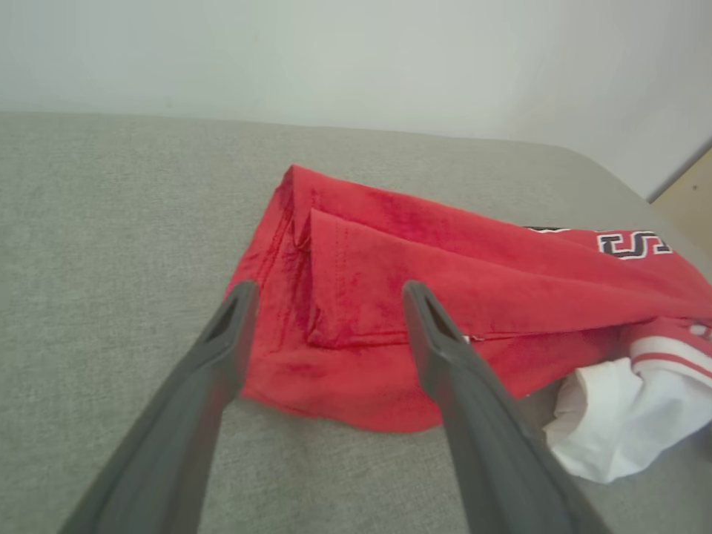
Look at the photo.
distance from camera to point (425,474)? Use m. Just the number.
0.170

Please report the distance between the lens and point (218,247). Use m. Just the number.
0.206

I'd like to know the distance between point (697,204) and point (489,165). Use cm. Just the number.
115.2

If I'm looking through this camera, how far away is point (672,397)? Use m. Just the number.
0.182

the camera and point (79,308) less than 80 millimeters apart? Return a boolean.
false

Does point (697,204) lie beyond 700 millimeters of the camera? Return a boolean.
true

